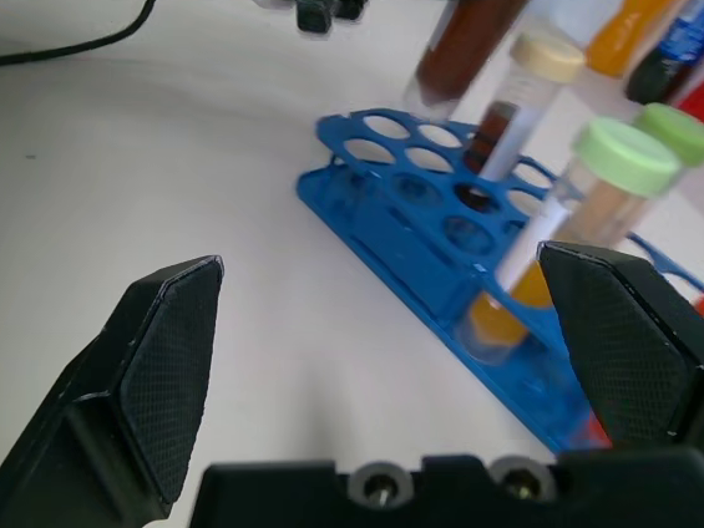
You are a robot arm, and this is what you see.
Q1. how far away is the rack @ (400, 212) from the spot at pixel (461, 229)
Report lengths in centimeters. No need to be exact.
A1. roughly 3 centimeters

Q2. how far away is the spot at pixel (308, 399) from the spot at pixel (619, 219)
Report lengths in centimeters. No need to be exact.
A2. roughly 14 centimeters

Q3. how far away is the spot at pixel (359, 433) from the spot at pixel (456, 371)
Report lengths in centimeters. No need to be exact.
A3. roughly 6 centimeters

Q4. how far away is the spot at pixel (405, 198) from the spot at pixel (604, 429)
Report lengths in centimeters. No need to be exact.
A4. roughly 17 centimeters

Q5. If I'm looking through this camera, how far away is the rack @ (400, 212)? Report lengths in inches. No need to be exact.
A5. Maybe 10 inches.

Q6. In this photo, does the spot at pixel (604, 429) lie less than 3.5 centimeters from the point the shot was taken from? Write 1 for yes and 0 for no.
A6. 0

